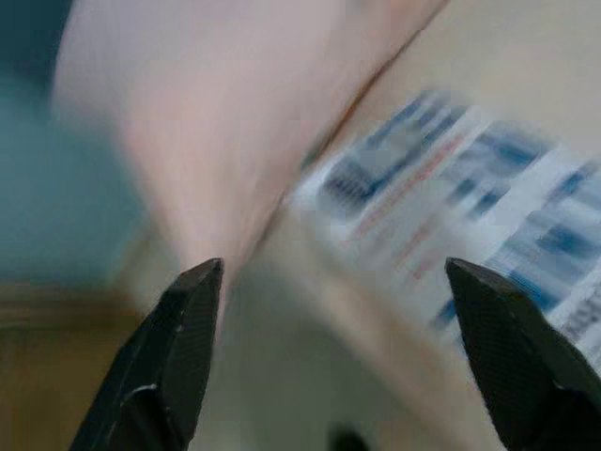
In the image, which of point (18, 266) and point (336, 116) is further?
point (18, 266)

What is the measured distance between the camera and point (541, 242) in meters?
0.17

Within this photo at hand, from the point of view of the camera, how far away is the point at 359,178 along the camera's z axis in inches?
9.05

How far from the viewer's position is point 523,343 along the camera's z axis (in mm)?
73

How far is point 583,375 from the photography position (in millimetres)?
67

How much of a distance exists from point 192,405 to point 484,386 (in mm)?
67

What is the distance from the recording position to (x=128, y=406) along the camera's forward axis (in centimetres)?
6.3

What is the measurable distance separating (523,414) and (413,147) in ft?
0.56

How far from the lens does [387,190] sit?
218 millimetres

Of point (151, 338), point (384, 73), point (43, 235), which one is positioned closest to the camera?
point (151, 338)

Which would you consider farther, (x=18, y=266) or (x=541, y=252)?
(x=18, y=266)

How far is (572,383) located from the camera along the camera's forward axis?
0.07 meters

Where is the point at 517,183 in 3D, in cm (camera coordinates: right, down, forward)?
(10.8, -1.8, 18.9)

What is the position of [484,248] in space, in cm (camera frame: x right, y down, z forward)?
(8.7, 1.4, 18.1)

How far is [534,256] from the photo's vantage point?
17.0 cm

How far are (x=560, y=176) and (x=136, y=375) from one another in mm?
200

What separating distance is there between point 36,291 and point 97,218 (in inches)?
8.64

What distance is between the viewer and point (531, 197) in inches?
7.24

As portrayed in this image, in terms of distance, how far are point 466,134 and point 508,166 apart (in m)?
0.03

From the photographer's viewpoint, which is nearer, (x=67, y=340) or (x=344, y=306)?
(x=344, y=306)

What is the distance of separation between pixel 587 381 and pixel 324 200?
178 millimetres

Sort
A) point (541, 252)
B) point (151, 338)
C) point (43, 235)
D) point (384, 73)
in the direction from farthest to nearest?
point (43, 235)
point (384, 73)
point (541, 252)
point (151, 338)

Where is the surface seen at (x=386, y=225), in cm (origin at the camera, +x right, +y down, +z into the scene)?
(4.7, 0.3, 21.0)
